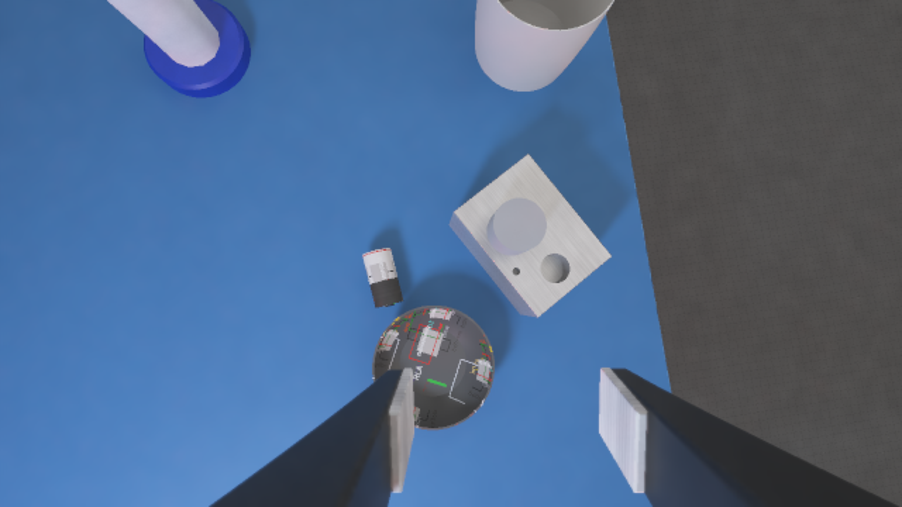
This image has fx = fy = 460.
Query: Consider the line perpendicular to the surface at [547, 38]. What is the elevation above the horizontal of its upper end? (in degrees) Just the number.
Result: 0
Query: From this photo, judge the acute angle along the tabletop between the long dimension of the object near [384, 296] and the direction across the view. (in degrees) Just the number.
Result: 75
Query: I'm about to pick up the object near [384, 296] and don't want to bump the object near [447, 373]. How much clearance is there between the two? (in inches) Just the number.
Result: 0.5
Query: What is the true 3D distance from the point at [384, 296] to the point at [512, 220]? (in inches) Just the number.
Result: 5.4
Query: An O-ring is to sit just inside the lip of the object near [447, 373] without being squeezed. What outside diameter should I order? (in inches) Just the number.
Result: 4.0
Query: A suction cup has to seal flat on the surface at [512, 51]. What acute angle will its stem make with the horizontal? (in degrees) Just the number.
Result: 2
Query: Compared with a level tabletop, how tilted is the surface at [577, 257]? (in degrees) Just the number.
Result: 1
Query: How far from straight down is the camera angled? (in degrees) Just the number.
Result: 6
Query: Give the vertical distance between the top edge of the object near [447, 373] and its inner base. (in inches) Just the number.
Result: 1.1
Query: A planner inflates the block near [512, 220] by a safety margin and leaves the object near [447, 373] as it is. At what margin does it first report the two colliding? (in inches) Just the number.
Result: 1.5
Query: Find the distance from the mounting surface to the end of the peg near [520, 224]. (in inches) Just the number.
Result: 1.4
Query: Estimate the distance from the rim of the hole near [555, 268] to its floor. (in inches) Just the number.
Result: 0.7
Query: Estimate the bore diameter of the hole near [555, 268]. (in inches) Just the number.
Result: 1.0
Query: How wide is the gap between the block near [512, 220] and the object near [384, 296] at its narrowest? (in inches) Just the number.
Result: 2.3
